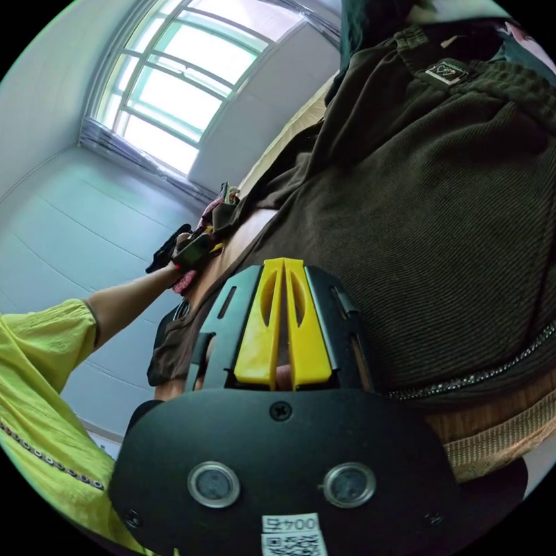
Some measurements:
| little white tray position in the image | Little white tray not found |
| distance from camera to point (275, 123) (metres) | 1.60 |
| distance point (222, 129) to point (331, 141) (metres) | 2.17 |
